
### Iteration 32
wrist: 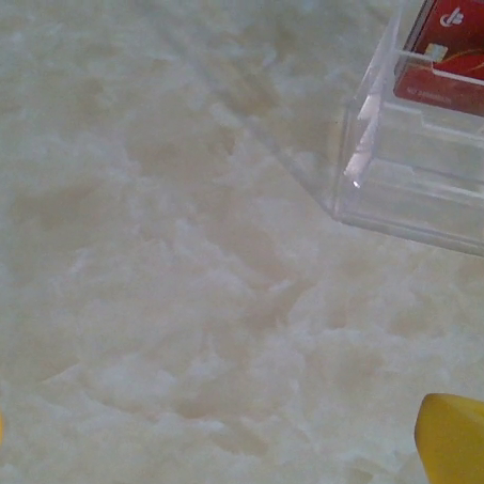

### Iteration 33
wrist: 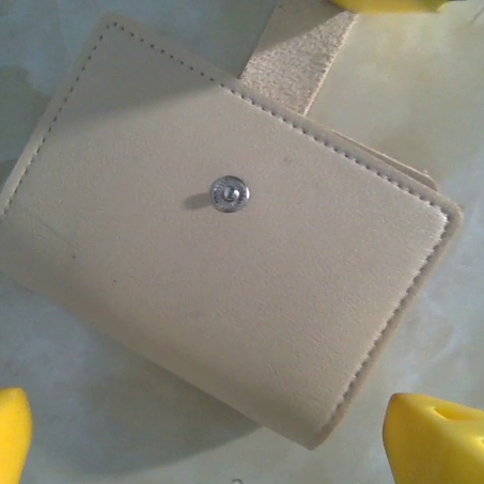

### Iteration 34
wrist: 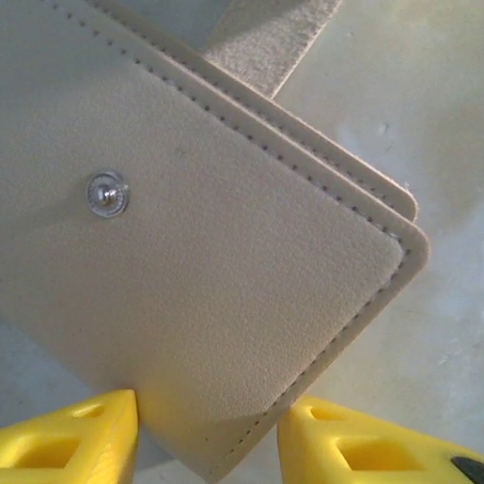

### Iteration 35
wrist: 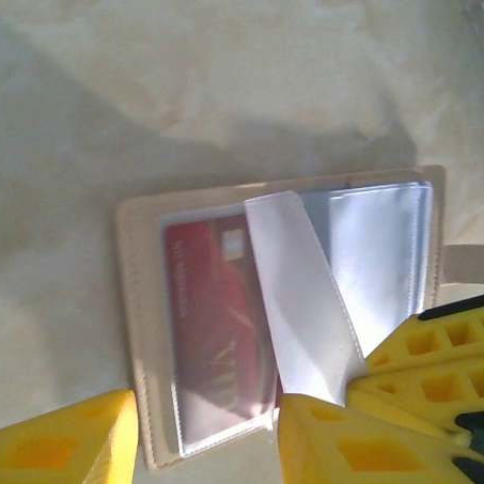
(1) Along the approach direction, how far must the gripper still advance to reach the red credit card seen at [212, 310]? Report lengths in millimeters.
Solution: 67
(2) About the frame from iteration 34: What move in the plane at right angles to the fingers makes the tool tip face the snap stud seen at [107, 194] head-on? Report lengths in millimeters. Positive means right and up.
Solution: [-20, 47]
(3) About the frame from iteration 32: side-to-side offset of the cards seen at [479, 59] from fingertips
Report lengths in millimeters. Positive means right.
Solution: 150
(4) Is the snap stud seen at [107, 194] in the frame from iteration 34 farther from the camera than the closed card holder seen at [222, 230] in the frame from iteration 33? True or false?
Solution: false
